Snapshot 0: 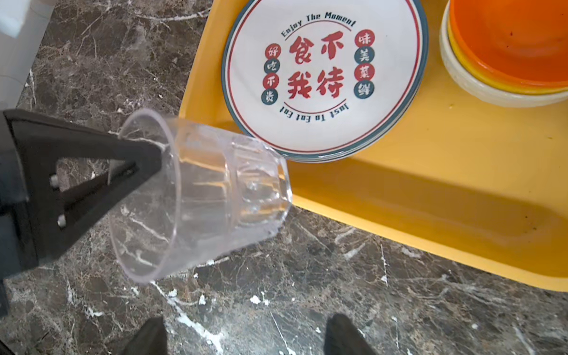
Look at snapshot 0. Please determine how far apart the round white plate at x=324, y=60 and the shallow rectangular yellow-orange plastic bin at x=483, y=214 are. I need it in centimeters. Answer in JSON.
{"value_cm": 19.0}
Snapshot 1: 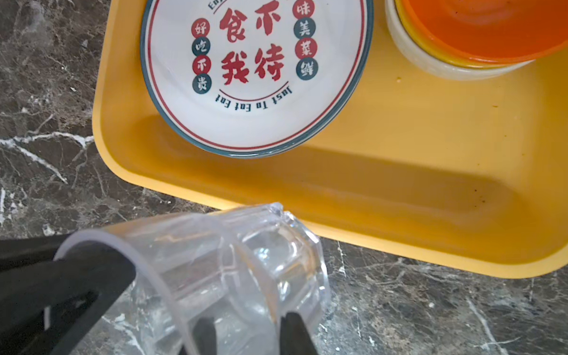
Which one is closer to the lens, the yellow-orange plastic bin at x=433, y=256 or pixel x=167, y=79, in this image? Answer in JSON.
{"value": "yellow-orange plastic bin at x=433, y=256"}
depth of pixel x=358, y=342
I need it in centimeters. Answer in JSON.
{"value_cm": 29.6}
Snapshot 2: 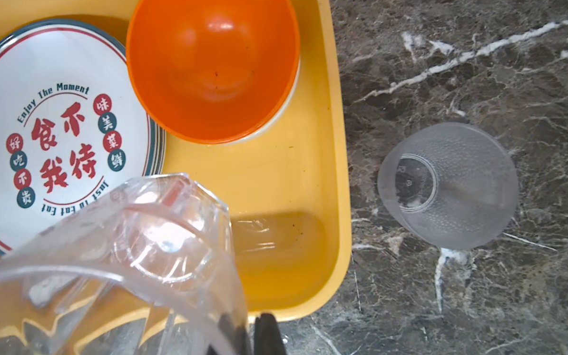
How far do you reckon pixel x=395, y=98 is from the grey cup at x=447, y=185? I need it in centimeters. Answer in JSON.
{"value_cm": 8.0}
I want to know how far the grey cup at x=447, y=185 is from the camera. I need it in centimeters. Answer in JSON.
{"value_cm": 28.2}
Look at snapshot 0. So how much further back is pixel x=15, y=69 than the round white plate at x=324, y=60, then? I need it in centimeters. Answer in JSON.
{"value_cm": 19.7}
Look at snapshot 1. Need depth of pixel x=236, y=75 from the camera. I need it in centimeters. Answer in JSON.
{"value_cm": 27.4}
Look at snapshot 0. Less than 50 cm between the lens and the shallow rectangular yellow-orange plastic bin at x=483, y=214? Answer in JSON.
{"value": true}
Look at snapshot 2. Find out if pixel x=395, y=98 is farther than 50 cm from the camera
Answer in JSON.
{"value": false}
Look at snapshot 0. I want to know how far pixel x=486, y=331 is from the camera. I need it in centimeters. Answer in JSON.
{"value_cm": 29.3}
